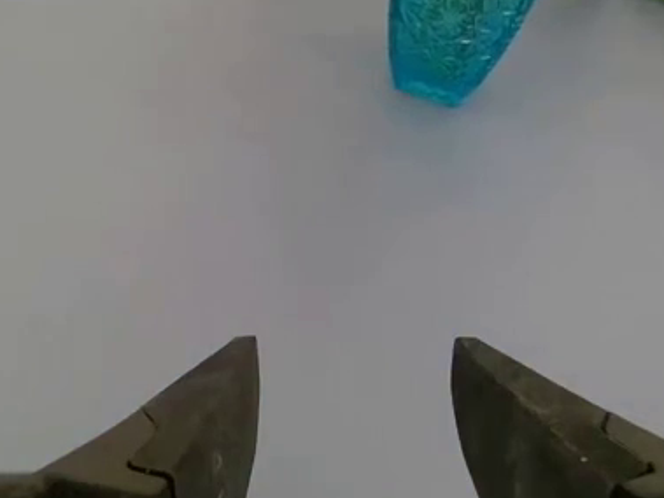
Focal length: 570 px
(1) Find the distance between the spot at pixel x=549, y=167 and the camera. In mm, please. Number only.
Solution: 316
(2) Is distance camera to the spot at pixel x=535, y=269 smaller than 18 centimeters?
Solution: No.
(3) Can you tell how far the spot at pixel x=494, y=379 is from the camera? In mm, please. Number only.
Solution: 85
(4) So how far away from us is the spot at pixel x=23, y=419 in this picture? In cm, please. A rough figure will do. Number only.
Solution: 21
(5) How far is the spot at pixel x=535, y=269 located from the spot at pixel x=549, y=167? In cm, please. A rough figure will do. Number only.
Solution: 7
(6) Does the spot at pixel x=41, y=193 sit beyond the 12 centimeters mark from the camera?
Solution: Yes.
